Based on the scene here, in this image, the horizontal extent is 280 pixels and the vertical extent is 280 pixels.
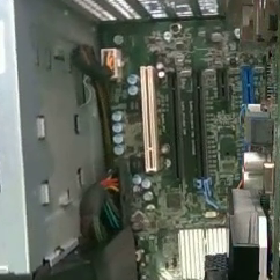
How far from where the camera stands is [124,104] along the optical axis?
38.9 centimetres

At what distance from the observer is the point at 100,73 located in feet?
1.101

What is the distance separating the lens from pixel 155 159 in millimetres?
373

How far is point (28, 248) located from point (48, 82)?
0.325 ft

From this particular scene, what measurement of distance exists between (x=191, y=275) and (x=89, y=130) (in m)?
0.147

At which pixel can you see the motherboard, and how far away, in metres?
(197, 124), 0.377 metres

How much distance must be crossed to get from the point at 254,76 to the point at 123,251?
172 millimetres

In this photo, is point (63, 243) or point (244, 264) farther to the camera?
point (63, 243)

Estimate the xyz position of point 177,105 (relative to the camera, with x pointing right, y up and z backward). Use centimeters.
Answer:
(3.1, 2.8, -37.6)

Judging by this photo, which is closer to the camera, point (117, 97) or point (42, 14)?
point (42, 14)

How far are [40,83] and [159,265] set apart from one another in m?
0.192

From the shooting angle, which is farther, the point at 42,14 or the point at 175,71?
the point at 175,71

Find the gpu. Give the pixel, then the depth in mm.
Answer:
(252, 263), 126 mm

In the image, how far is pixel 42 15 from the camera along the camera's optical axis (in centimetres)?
28.4

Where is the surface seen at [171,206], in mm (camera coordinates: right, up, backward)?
(27, -56, -386)

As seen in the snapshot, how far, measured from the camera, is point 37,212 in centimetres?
27.1

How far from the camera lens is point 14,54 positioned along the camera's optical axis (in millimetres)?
252

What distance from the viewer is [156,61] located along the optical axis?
384 millimetres

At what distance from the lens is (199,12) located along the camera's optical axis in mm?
354
